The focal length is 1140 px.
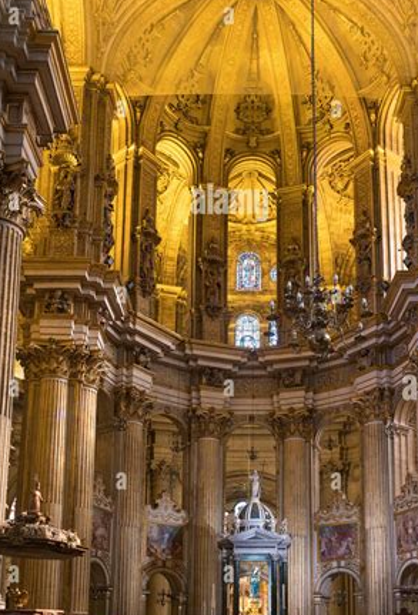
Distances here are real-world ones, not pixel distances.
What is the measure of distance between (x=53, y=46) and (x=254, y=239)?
2261cm

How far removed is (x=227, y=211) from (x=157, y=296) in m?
3.52

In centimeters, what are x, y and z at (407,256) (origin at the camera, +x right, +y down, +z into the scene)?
(502, -130, 2880)

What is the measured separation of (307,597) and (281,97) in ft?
47.2

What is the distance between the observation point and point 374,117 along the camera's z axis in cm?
3196

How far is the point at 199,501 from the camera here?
3105 centimetres

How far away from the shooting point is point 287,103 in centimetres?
3421

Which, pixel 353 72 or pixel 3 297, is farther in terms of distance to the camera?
pixel 353 72

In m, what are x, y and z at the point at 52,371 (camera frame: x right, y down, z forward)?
(-3.50, 1.42, 25.68)

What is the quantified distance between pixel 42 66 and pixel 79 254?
31.1ft

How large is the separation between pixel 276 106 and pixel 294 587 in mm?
14028

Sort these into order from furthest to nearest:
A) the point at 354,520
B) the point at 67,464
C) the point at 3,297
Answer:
1. the point at 354,520
2. the point at 67,464
3. the point at 3,297

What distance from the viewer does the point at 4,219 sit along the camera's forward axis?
17.9m

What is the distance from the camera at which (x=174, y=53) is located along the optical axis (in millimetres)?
32445

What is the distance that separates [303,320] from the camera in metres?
20.2

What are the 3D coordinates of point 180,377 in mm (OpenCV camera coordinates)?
(-792, 1937, 31984)

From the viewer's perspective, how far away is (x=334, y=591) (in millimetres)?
34595

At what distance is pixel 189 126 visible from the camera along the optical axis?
1352 inches

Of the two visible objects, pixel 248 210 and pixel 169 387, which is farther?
pixel 248 210

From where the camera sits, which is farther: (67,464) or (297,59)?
(297,59)

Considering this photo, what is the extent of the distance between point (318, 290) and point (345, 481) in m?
15.4

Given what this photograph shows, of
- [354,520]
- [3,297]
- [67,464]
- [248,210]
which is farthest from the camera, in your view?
[248,210]

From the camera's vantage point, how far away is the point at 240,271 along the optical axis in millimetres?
40080
